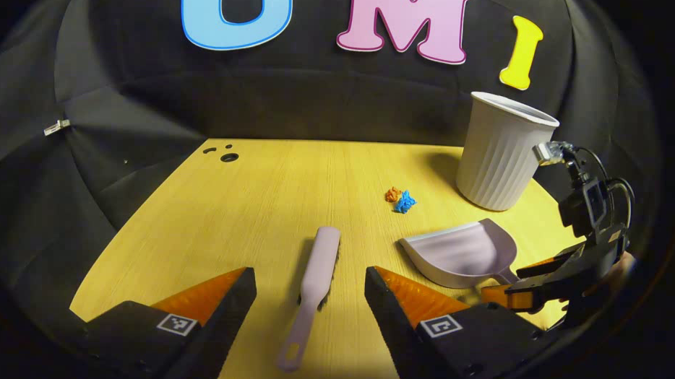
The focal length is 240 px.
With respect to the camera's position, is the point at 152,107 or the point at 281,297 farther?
the point at 152,107

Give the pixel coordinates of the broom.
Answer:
[312, 283]

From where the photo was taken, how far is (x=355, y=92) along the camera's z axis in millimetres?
562

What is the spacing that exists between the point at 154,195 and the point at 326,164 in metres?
0.450

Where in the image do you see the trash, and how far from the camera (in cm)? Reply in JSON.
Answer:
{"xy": [404, 201], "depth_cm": 46.3}

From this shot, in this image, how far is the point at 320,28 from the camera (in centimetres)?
41.3

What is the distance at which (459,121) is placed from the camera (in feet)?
2.132

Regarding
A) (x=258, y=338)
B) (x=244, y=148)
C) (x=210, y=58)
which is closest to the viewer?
(x=258, y=338)

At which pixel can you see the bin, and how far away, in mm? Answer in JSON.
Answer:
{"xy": [504, 151], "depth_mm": 362}

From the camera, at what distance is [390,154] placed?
0.677 m

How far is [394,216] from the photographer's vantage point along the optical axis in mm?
456

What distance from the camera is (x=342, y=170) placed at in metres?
0.585

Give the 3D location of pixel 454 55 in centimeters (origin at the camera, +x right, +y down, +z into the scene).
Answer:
(33.7, -39.2, 46.9)

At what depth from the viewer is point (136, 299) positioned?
216 millimetres

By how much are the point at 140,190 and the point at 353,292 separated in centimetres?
68.6

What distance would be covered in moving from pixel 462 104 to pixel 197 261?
31.60 inches

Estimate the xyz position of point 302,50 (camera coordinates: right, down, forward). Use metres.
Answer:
(-0.074, -0.377, 0.455)

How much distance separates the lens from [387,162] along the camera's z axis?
25.12 inches

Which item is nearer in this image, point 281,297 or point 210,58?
point 281,297

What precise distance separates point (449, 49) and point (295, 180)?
22.42 inches
